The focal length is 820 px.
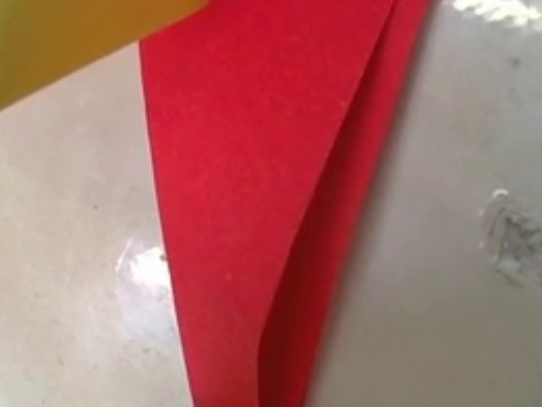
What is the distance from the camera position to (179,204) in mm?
91

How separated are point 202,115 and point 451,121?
0.026 meters

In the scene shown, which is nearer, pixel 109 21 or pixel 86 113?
pixel 109 21

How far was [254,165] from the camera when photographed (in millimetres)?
86

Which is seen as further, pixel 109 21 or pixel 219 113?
pixel 219 113

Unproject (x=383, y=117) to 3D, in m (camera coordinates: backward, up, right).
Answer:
(-0.080, 0.008, 0.011)

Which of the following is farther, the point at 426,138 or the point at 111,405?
the point at 111,405

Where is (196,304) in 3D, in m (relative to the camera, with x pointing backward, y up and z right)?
(-0.092, -0.011, -0.008)

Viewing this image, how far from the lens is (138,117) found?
93 millimetres

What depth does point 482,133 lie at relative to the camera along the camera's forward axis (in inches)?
3.03

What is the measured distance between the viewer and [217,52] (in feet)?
0.283

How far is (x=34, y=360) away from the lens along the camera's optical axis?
10.6 cm

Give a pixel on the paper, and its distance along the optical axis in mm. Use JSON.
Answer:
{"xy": [291, 77], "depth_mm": 83}

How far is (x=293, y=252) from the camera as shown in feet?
0.281

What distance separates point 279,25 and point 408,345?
1.35 inches

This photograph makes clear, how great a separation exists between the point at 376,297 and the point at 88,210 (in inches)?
1.45

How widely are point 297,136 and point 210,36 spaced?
1.5 centimetres

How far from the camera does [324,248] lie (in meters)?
0.084
